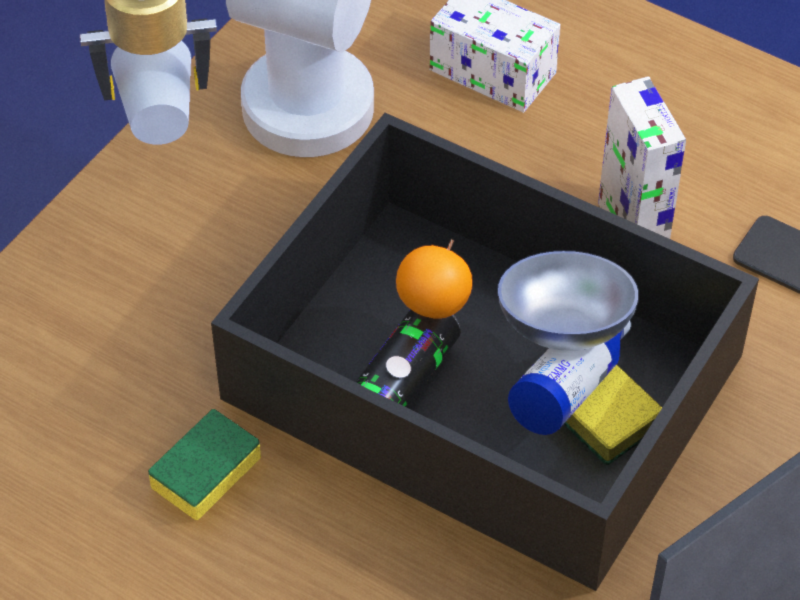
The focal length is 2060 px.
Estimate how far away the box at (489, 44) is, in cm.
224.6
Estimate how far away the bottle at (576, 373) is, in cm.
185.4
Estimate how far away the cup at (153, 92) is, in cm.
173.2
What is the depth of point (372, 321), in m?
1.993
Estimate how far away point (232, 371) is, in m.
1.889
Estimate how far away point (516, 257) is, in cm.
203.5
